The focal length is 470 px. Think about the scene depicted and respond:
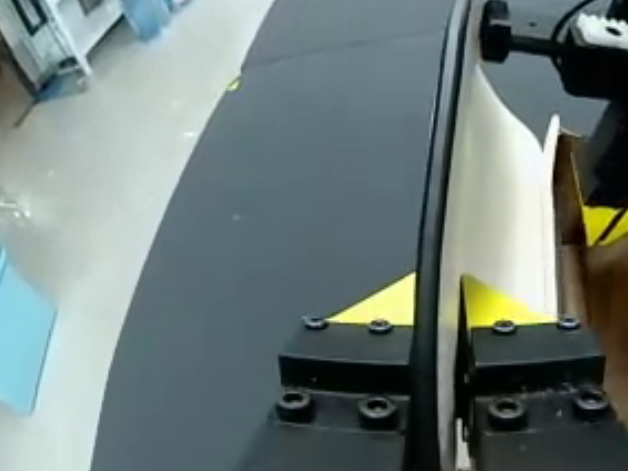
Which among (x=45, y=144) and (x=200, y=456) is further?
(x=45, y=144)

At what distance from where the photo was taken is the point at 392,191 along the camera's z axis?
0.389 metres

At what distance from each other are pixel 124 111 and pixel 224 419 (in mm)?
2541

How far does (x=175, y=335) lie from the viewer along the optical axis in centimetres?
39.0

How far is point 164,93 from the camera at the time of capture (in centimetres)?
244.7

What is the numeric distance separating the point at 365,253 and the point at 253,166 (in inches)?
6.73

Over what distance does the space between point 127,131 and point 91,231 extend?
65.9cm

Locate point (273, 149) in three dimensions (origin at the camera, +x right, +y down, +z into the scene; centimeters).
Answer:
(-4.3, -8.7, 48.1)

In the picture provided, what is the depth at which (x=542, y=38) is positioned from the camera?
4.52 inches

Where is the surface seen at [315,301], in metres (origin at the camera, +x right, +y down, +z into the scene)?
(-0.001, 0.051, 0.358)

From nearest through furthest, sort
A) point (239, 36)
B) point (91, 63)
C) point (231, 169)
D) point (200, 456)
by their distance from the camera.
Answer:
point (200, 456) → point (231, 169) → point (239, 36) → point (91, 63)

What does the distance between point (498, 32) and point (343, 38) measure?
482 mm

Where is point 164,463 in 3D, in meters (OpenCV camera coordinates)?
(-0.125, 0.181, 0.324)

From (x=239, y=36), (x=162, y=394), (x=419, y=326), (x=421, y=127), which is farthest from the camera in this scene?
(x=239, y=36)

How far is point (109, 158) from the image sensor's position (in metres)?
2.272

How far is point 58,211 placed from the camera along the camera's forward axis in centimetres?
217.6

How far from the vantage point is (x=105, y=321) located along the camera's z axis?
1615mm

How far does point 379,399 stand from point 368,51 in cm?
51.0

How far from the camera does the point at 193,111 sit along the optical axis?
7.270 ft

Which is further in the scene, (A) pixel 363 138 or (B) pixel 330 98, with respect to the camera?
(B) pixel 330 98

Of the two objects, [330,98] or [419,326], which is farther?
[330,98]

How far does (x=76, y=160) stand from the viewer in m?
2.409

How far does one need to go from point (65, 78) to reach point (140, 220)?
221.7 cm
